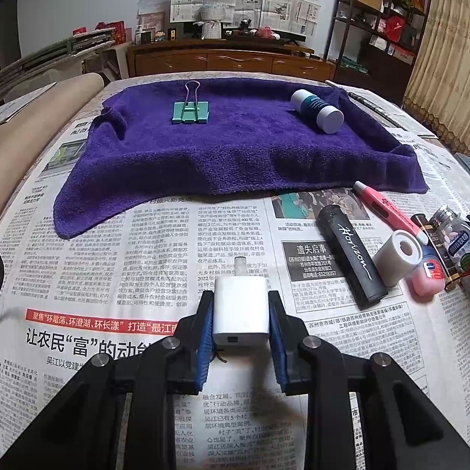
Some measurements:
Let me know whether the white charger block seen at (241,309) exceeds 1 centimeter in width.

Yes.

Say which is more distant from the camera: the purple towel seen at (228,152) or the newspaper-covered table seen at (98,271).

The purple towel is further away.

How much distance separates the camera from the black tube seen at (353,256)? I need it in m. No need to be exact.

0.14 meters from the camera.

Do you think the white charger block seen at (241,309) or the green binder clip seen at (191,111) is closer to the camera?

Closer: the white charger block

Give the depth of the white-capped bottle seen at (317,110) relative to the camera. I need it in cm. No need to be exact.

It's about 25 centimeters away.

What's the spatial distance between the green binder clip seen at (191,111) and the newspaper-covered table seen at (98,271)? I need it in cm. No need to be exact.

Looks like 21 centimeters.

